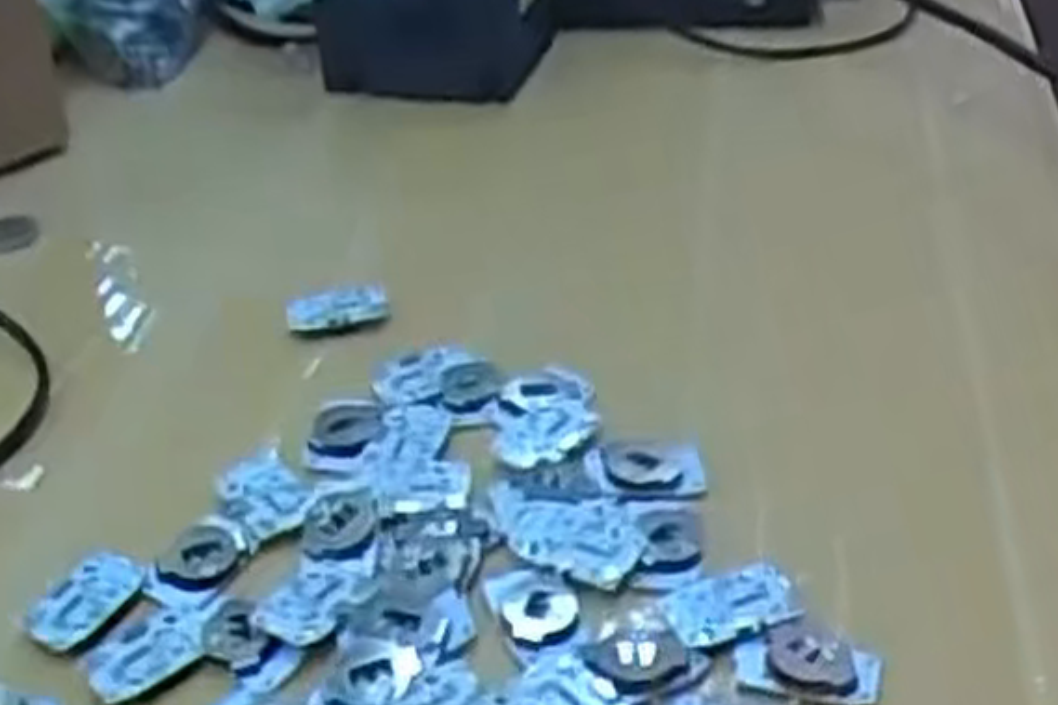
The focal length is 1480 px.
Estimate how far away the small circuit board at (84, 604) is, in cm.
34.1
